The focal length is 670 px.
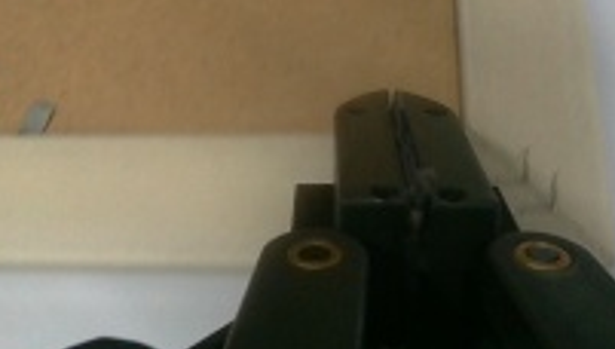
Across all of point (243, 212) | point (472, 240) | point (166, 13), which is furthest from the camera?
point (166, 13)

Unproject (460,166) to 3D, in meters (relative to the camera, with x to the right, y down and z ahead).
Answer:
(0.020, -0.001, 0.084)

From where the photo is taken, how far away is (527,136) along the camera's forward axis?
0.387 feet

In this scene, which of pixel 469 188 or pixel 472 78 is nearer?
pixel 469 188

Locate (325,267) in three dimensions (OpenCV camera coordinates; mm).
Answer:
(2, 10, 72)

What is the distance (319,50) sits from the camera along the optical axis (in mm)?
130

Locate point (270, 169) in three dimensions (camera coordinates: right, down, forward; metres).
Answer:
(-0.006, -0.001, 0.117)

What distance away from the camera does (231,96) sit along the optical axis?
0.412ft

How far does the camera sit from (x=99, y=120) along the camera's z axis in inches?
4.97

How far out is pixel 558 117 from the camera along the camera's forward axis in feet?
0.396

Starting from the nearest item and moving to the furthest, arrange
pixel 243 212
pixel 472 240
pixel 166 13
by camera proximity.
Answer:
pixel 472 240 → pixel 243 212 → pixel 166 13

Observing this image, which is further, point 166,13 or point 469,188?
point 166,13

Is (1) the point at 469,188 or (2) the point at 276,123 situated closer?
(1) the point at 469,188

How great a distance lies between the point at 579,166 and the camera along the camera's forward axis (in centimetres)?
12.3

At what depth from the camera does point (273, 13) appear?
134 mm

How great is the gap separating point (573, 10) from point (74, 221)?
0.353 ft

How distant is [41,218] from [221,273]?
34mm

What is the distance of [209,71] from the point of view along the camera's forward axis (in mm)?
129

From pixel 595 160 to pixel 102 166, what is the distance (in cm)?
9.4

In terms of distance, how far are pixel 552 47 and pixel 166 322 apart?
87 millimetres

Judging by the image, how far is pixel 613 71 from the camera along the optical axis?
0.449 feet

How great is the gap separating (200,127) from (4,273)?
4.5 centimetres

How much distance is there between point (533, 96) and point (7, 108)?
10.0cm
